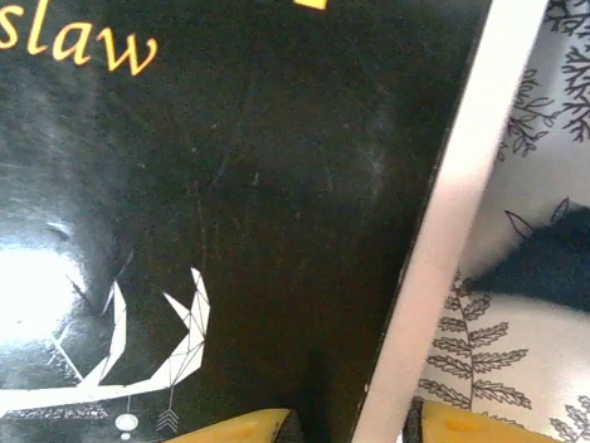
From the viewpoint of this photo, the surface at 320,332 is 0.089 m away.
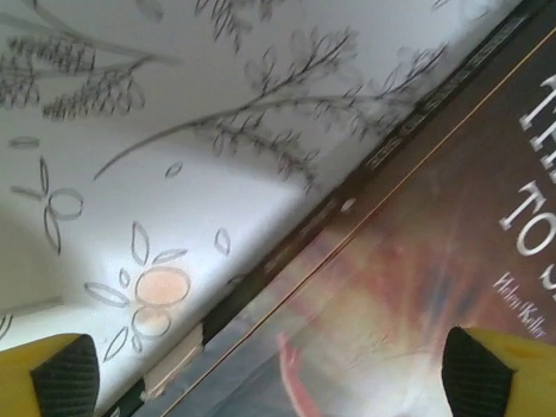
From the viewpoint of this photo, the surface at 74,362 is 0.083 m away.
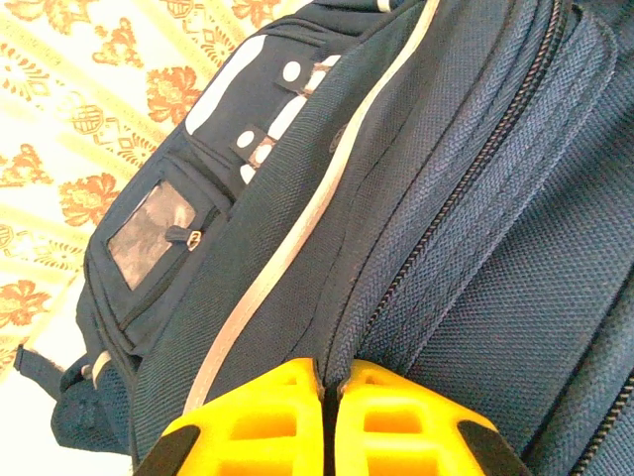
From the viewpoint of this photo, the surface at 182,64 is 0.394 m away.
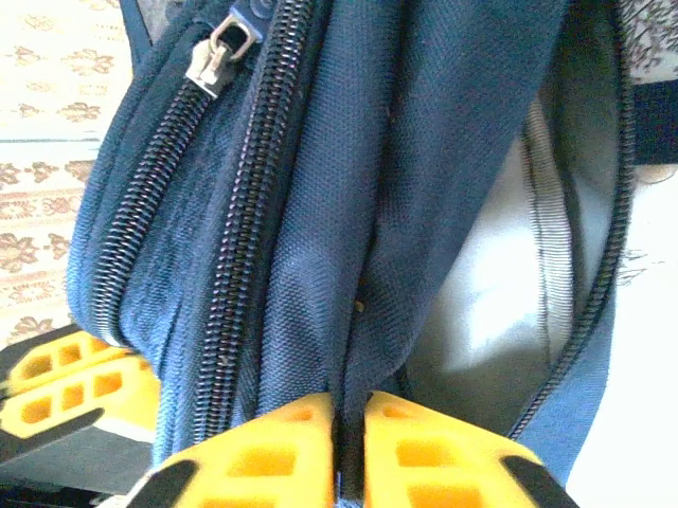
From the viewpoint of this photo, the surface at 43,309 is 0.671 m away.
